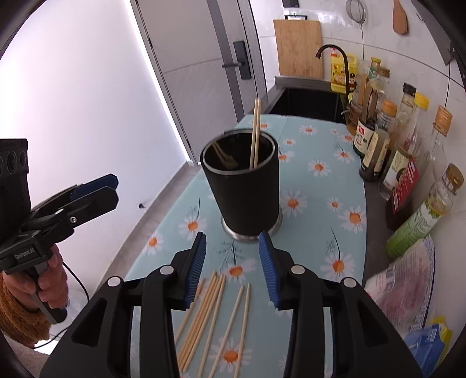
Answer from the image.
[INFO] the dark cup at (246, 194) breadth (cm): 9.5
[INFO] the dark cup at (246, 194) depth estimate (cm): 22.8
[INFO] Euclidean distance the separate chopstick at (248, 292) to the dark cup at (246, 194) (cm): 15.8
